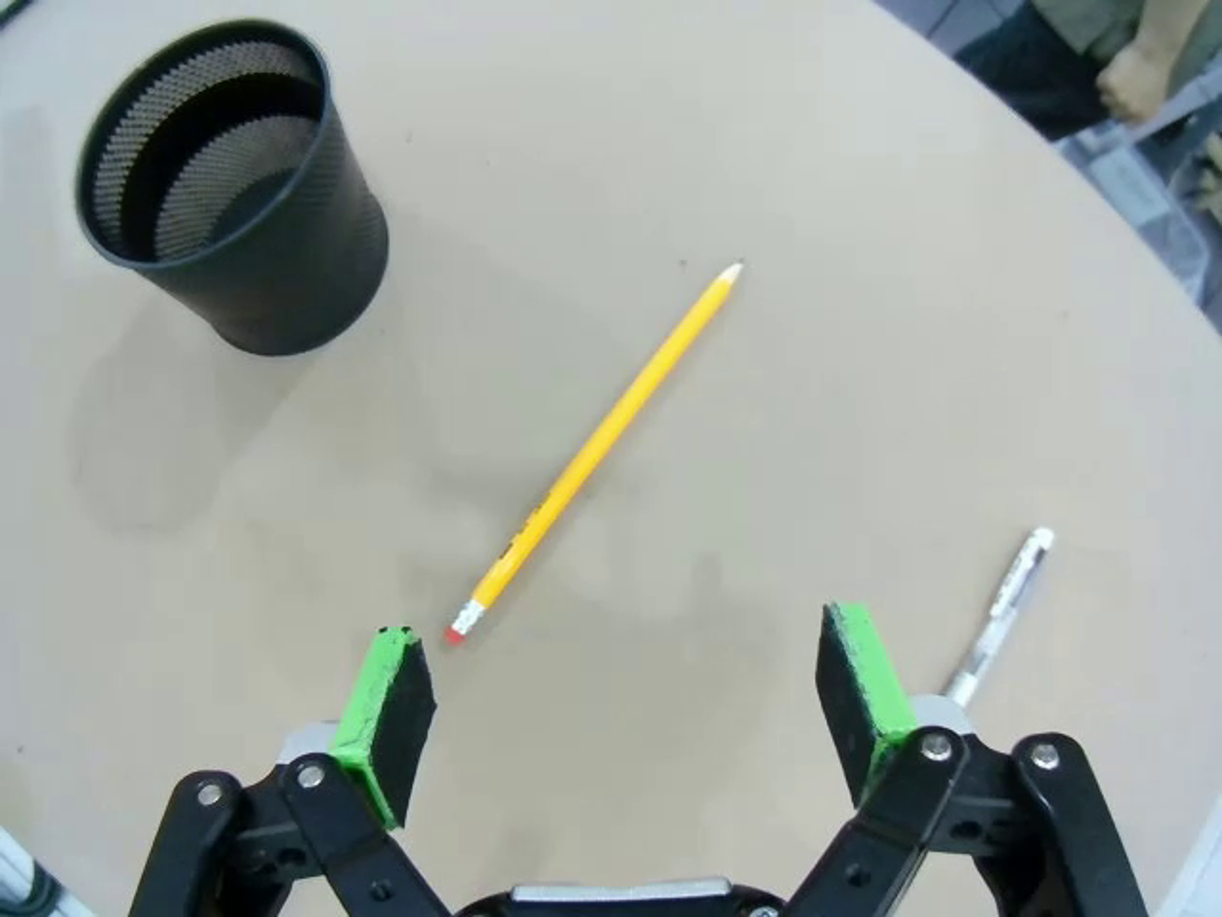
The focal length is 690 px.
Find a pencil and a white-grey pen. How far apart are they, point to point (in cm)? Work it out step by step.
Pencil: at (596, 449), depth ≈ 24.8 cm
White-grey pen: at (997, 612), depth ≈ 27.0 cm
Gap across the image ≈ 18.9 cm
Depth gap = 27.0 − 24.8 = 2.2 cm
Total distance = √(gap across the image² + depth gap²) = √(18.9² + 2.2²) = 19.0 cm
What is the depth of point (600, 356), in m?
0.26
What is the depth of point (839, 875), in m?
0.07
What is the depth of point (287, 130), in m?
0.21
